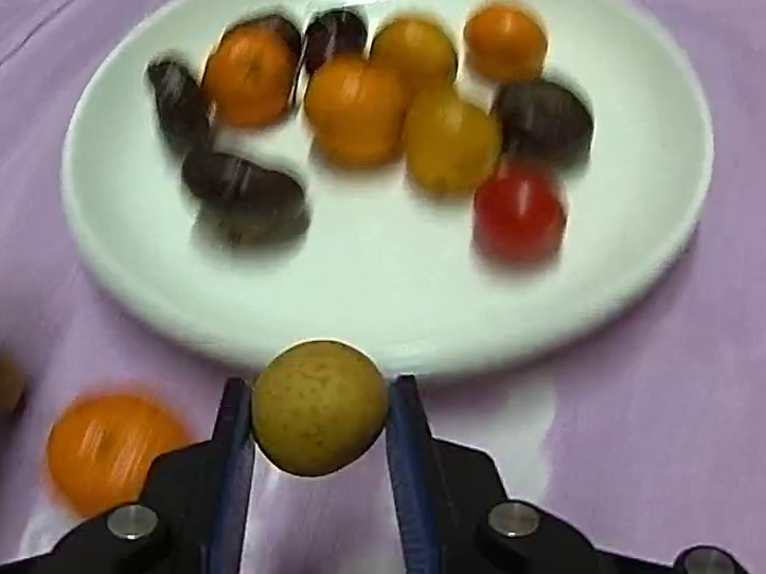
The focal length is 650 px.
To shove the loose orange located at (114, 450) toward the middle of the image, which side of it do you press on, left or right? -> Left
To get the loose orange located at (114, 450) out of the picture by the longest sideways route, do I slide it left or right? -> Right
